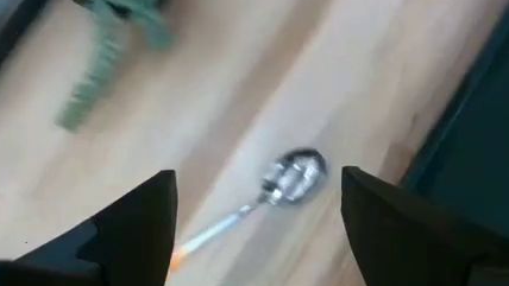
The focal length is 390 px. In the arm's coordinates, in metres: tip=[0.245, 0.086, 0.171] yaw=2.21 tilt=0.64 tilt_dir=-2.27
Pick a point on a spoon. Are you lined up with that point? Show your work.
Spoon: at (280, 186)
Going straight down, the gripper lands at: (278, 211)
Gap right in the picture ≈ 0.002 m
Gap up in the picture ≈ 0.017 m
Picture right, in the arm's axes = (cos(yaw), sin(yaw)) = (cos(2.21), sin(2.21)) = (-0.597, 0.803)
Picture up, in the arm's axes = (-sin(yaw), cos(yaw)) = (-0.803, -0.597)
Move = gap right * picture right + gap up * picture up = 0.002 * (-0.597, 0.803) + 0.017 * (-0.803, -0.597) = (-0.015, -0.009) m
New position = tip + move = (0.245, 0.086) + (-0.015, -0.009) = (0.230, 0.077) m
Distance to move = sqrt((-0.015)^2 + (-0.009)^2) = 0.017 m
Lined up (within 0.02 m)? 0.017 < 0.02, so yes
